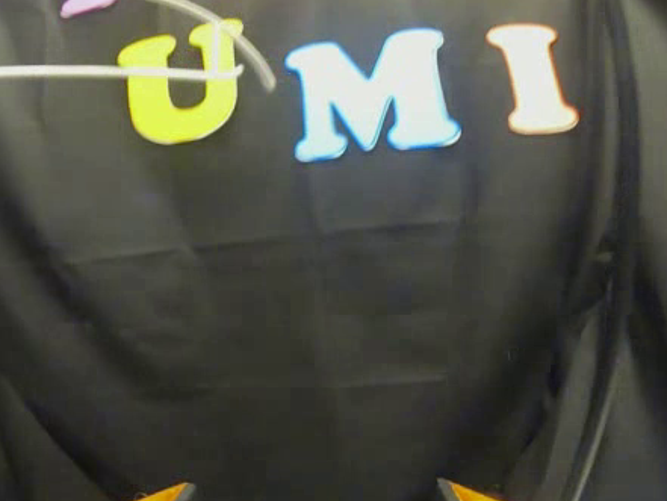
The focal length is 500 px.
Input: How far is the spot at (560, 285) away from the spot at (34, 345) in cm? A rough figure will do. Just the number.
Output: 117
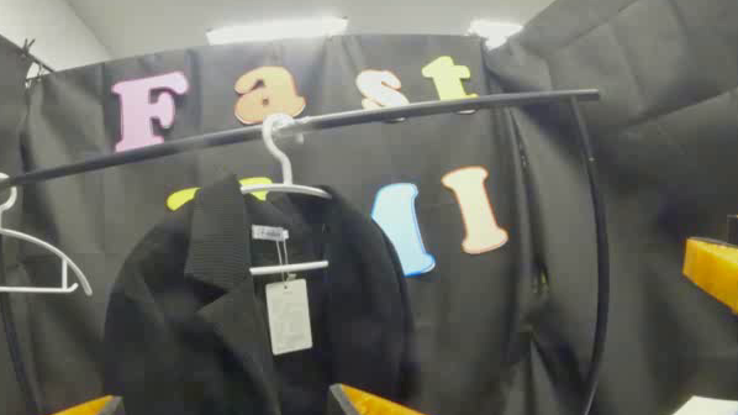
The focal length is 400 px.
Input: How far is the rail at (299, 122) away from the black jacket at (223, 392) in cm? A rough figure will do. Just the number.
Output: 36
